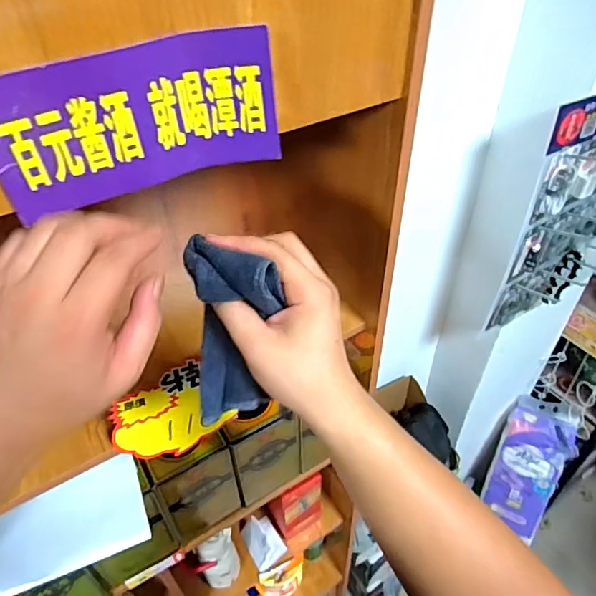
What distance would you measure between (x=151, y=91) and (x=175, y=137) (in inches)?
1.47

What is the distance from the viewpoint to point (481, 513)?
381mm

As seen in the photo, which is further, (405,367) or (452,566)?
(405,367)

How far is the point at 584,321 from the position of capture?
1.476 m

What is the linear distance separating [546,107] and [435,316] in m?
0.627

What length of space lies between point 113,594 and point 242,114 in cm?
75.8

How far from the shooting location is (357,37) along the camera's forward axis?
1.330 ft

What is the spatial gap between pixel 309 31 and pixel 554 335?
1.441 metres

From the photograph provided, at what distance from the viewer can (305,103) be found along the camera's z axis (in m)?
0.412

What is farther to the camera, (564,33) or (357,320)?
(564,33)

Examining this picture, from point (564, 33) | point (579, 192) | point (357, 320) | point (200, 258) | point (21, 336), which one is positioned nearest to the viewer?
point (21, 336)

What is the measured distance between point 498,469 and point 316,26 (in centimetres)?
180.2

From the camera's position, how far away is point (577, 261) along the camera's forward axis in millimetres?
1188

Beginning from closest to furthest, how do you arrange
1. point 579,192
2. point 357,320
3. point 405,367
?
point 357,320
point 579,192
point 405,367

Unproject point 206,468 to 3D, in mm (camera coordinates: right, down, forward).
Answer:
(-133, 248, 721)

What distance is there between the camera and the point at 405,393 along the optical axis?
1.509 metres

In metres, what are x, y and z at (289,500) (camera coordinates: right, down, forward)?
(-0.016, 0.411, 1.006)

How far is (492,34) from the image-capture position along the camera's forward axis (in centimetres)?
93.5

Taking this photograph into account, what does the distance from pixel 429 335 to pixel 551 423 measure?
2.063 ft

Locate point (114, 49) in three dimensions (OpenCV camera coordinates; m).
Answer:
(-0.117, -0.159, 0.315)

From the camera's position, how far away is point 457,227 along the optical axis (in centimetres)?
117.0

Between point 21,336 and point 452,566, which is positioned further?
point 452,566

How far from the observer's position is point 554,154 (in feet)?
2.864
